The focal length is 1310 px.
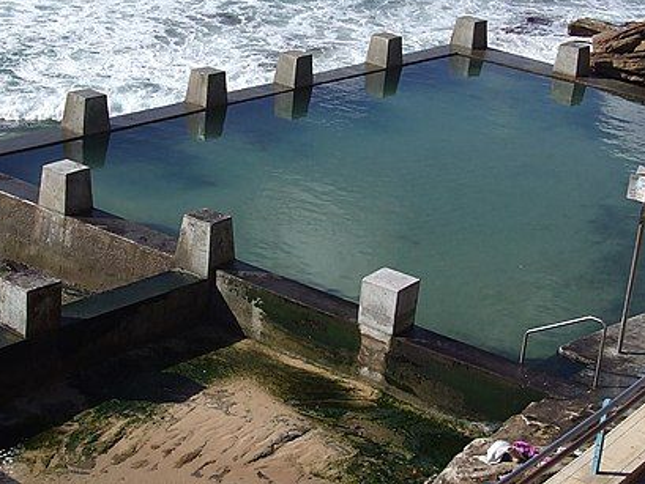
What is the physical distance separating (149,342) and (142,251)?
1.34 meters

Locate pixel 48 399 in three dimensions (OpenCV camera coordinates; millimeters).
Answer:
(-2805, 1613, 13266)

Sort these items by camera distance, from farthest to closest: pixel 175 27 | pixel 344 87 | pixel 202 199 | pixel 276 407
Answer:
pixel 175 27 > pixel 344 87 > pixel 202 199 > pixel 276 407

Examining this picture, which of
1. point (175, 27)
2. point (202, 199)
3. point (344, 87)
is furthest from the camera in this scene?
point (175, 27)

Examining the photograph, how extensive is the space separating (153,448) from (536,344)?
437 centimetres

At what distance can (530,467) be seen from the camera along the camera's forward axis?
8774 mm

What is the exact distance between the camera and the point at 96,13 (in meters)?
29.1

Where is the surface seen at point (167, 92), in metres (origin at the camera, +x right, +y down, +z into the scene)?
(-2.90, -2.82, 24.57)

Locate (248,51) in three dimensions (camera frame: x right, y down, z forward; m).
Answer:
(-1.54, -3.96, 27.26)

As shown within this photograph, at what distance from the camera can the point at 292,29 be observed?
29.1m

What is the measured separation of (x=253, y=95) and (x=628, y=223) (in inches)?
265

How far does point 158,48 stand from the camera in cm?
2697

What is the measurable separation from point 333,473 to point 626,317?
357 centimetres

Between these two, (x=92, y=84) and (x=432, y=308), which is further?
(x=92, y=84)

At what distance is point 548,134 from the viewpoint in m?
20.6

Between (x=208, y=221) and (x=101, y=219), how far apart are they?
6.36ft

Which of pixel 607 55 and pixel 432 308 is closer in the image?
pixel 432 308

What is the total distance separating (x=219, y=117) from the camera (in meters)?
20.1

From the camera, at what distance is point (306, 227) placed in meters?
16.4

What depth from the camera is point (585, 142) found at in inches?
804

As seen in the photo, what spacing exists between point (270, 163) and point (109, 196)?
98.6 inches

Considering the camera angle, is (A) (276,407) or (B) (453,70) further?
(B) (453,70)

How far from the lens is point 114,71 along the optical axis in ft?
83.6
